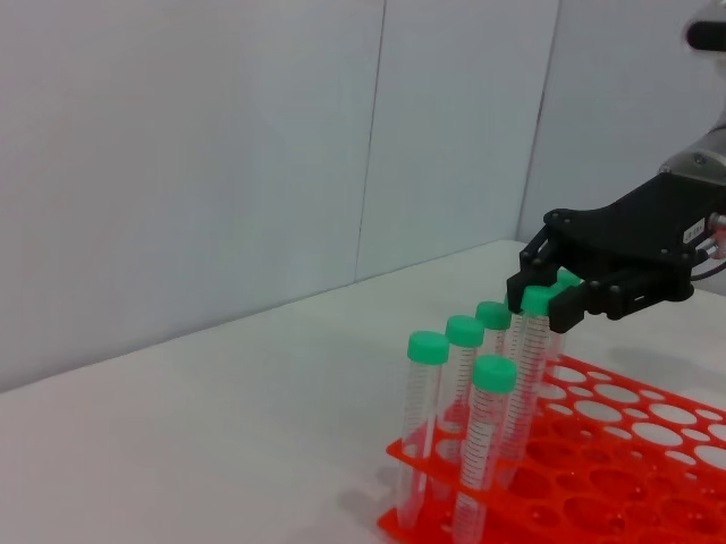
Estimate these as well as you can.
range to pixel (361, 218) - 0.74 metres
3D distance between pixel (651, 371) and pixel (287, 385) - 0.34 metres
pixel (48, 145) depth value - 0.47 metres
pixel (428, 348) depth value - 0.34 metres
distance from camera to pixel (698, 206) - 0.40 metres
